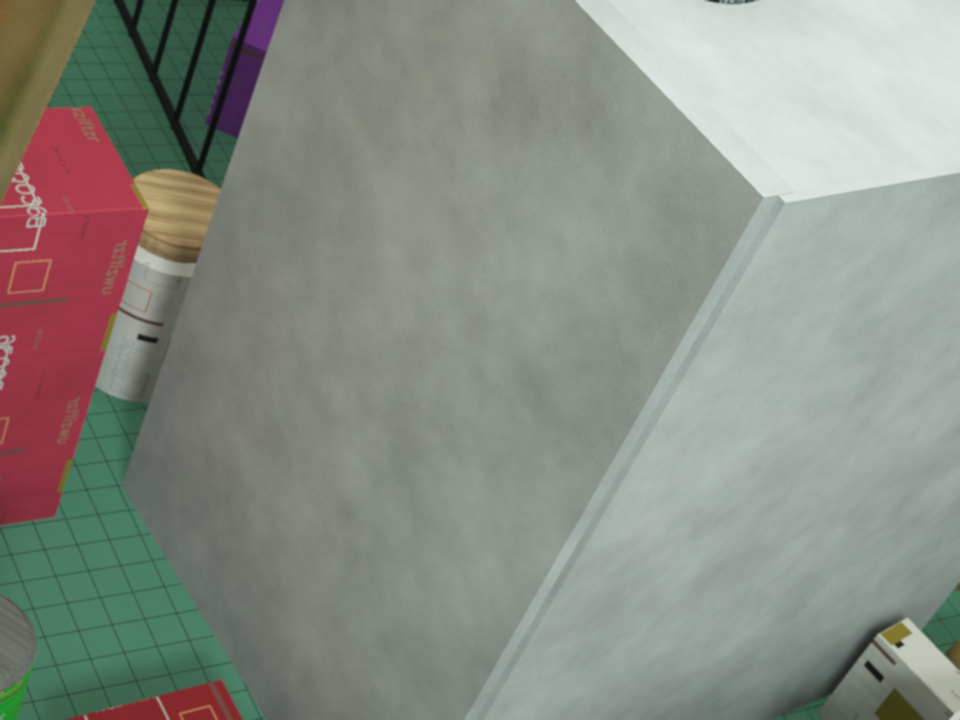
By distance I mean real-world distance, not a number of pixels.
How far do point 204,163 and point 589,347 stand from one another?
0.566m

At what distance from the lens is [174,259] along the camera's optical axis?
956 mm

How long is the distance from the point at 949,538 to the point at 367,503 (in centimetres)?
33.8

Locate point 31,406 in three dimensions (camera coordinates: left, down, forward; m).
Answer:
(0.212, 0.022, 0.876)

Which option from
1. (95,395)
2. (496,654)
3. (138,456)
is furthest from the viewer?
(95,395)

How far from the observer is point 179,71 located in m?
1.272

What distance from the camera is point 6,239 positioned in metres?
0.790

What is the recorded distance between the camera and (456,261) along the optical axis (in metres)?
0.726

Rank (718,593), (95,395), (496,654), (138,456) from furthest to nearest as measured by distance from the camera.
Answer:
(95,395) → (138,456) → (718,593) → (496,654)

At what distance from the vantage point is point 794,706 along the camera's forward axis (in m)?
1.028

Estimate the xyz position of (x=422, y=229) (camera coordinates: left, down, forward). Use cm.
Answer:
(2.3, -5.2, 74.0)

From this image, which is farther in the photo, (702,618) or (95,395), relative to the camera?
(95,395)

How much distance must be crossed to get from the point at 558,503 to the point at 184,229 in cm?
33.6

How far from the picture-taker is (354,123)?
76.3 centimetres

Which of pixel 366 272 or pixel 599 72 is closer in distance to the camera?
pixel 599 72

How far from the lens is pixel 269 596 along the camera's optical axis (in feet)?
2.887

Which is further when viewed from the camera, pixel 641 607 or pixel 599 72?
pixel 641 607

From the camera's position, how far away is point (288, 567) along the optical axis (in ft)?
2.829

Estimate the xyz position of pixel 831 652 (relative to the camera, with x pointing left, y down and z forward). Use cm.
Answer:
(-18.8, 15.7, 99.4)

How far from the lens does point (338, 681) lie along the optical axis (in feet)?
2.773

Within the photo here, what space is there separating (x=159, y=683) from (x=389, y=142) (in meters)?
0.309

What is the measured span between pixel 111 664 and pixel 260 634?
0.240 ft

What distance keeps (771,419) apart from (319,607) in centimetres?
24.2
